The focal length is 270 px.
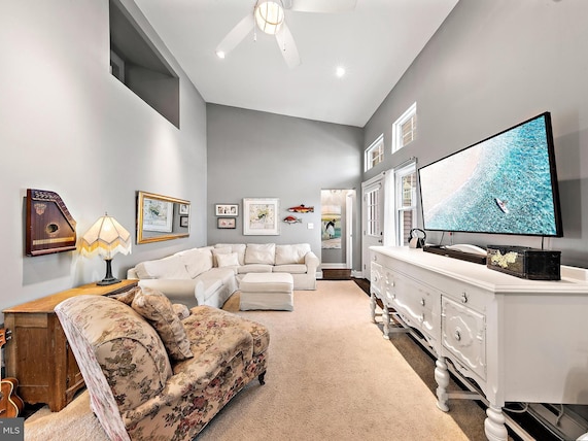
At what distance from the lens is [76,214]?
2.33 m

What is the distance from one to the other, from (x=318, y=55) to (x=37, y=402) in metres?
4.41

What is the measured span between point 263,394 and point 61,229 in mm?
2091

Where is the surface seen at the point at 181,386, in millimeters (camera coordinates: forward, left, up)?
(1349, 581, -857)

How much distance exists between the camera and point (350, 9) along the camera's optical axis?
1.97 m

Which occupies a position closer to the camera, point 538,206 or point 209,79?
point 538,206

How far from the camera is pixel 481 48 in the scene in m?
2.37

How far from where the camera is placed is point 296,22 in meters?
3.02

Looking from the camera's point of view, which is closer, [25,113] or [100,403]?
[100,403]

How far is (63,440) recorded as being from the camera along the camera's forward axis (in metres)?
1.47

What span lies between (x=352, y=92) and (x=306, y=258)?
122 inches

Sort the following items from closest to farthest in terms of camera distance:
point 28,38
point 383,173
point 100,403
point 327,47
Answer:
point 100,403
point 28,38
point 327,47
point 383,173

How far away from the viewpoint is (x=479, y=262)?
1.96 m

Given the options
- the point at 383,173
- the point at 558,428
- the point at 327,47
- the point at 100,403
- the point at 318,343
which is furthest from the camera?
the point at 383,173

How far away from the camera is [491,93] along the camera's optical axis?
2.28 meters

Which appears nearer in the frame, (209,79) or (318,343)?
(318,343)

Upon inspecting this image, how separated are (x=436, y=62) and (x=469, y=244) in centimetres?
209

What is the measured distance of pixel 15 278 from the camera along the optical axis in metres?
1.80

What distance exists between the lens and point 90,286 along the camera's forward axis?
7.50 ft

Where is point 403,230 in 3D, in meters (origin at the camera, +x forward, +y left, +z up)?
(4.45, -1.76, -0.16)

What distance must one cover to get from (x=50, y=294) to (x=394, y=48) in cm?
445

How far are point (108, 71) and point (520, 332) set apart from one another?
13.0 feet

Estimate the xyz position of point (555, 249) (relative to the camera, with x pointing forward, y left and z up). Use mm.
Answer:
(1733, -1612, -183)
